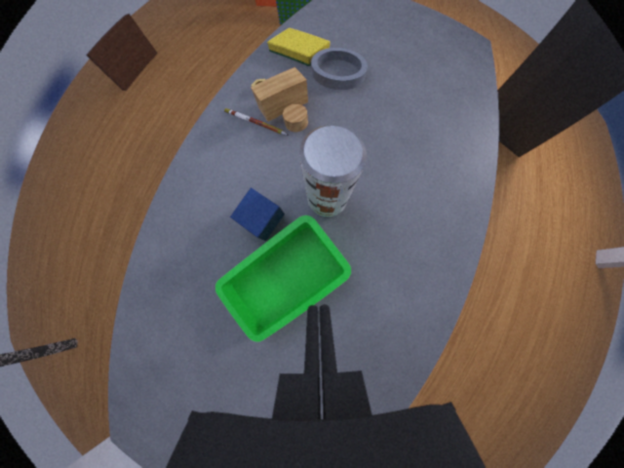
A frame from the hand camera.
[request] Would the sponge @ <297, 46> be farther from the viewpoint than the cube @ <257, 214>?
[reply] yes
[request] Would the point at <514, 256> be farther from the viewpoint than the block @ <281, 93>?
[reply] yes
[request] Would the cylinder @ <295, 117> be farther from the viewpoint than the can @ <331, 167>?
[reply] yes
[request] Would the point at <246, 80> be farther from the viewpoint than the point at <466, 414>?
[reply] no
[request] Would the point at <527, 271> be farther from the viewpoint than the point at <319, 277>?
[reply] yes
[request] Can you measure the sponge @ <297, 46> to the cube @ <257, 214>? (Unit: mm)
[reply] Roughly 324 millimeters.
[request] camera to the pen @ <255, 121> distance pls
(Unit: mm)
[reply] Roughly 307 millimeters from the viewpoint.
